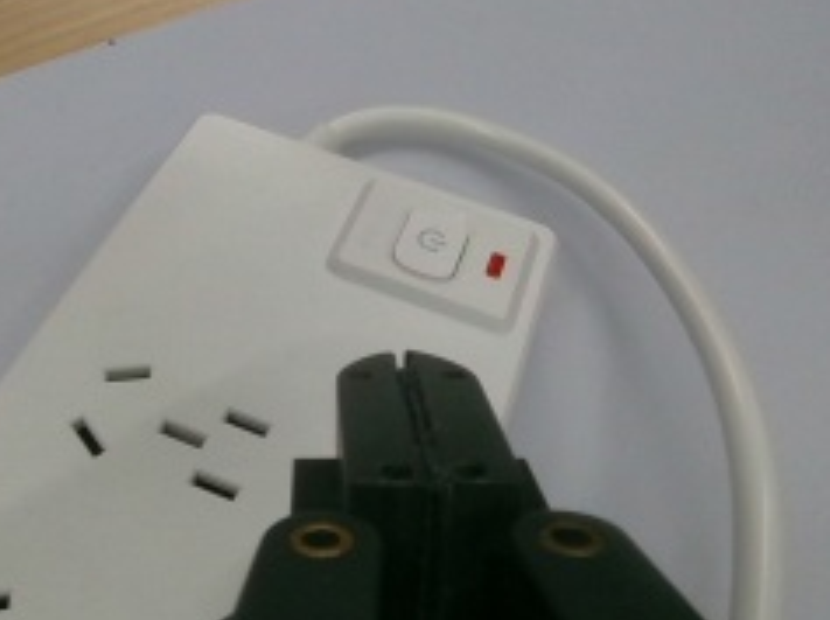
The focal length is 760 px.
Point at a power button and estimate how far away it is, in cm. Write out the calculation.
Position in the image: (432, 236)
Opposite edges: (400, 231), (460, 251)
Span in pixels = sqrt((460 - 400)^2 + (251 - 231)^2) = 63 px
Real span ≈ 1.3 cm
Depth = focal length * real span / span in pixels = 760 * 1.3 / 63 = 15.7 cm
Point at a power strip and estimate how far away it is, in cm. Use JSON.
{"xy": [288, 260], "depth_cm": 15.2}
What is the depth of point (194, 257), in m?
0.151
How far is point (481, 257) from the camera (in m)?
0.154
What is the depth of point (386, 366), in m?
0.107
